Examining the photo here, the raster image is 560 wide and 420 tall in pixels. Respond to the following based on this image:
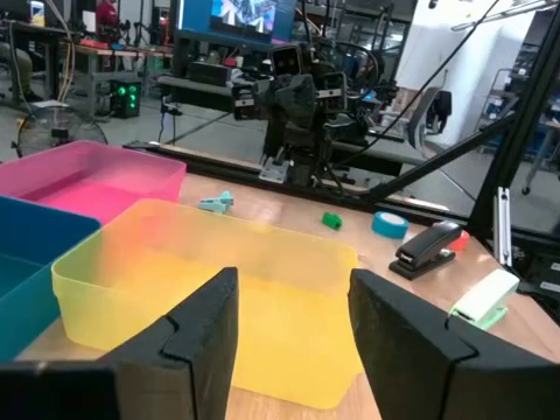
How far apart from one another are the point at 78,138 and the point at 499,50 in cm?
477.5

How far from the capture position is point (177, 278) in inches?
16.35

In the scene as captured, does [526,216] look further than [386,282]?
Yes

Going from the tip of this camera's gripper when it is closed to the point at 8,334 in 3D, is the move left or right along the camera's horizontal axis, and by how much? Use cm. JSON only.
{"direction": "left", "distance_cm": 19.6}

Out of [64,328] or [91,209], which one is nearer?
[64,328]

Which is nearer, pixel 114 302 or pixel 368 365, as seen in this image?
pixel 368 365

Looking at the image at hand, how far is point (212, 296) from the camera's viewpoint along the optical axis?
0.084m

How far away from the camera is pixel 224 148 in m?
3.616

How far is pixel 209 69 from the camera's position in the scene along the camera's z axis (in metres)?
1.060

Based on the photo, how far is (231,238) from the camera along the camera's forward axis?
1.440ft

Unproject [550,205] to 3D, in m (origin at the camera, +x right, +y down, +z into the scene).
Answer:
(2.854, -0.041, 4.156)

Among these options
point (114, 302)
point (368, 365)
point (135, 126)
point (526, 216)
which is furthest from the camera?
point (135, 126)

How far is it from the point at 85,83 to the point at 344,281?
15.031ft

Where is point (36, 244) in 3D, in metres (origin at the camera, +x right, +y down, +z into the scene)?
(-0.253, 0.036, 0.375)

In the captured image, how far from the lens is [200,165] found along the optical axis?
78.0 centimetres

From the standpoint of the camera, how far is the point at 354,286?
0.101 metres

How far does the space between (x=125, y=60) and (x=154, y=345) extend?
210.37 inches

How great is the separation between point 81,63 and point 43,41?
440 mm

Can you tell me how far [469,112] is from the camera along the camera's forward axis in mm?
4937

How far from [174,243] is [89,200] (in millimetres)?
195

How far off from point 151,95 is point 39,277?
548.9 cm

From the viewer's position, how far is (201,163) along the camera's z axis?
793 mm

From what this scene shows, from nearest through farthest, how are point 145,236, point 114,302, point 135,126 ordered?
point 114,302, point 145,236, point 135,126

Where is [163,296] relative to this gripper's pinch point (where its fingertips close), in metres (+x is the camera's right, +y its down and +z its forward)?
(-0.123, 0.069, 0.271)

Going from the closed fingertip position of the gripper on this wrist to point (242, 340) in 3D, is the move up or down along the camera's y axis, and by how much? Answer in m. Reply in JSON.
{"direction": "down", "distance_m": 0.074}

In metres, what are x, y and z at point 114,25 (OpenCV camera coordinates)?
(-1.907, -2.136, 4.247)

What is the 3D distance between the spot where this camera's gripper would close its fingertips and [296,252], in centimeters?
32.8
